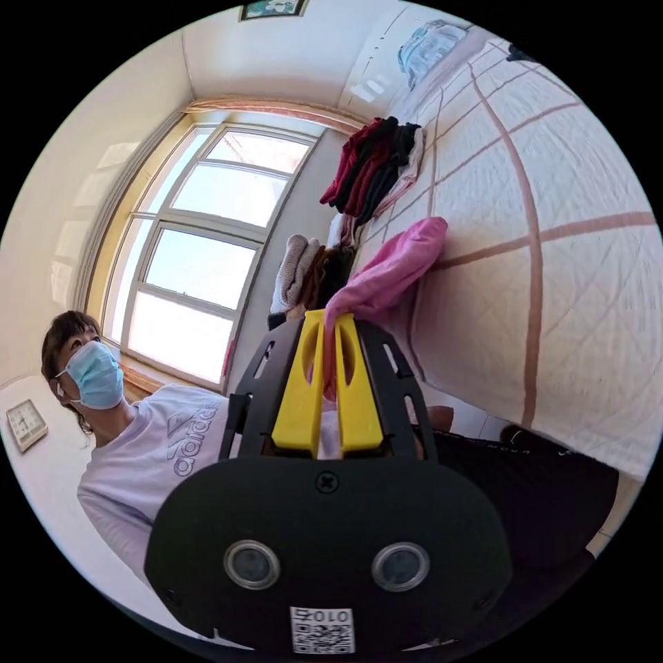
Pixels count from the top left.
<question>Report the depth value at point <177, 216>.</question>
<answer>~1229 mm</answer>
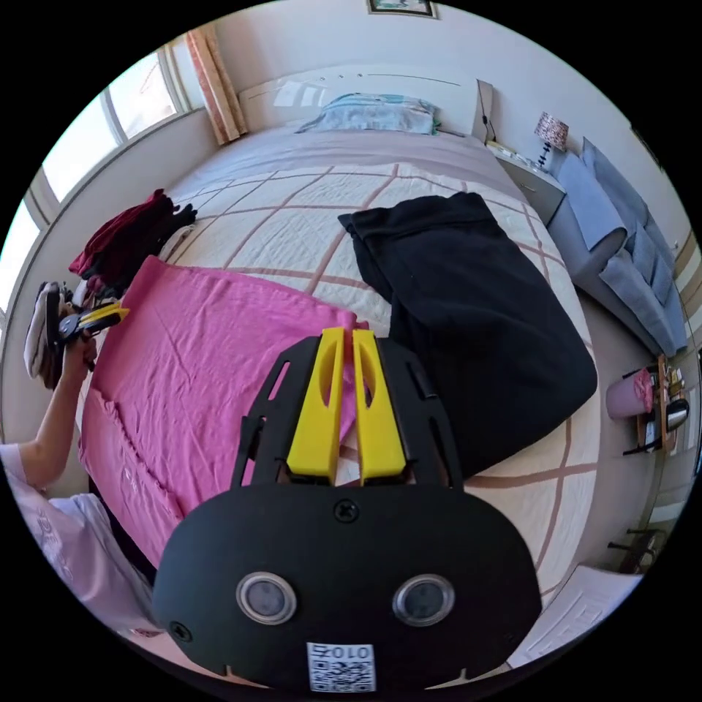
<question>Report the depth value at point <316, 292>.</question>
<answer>~260 mm</answer>
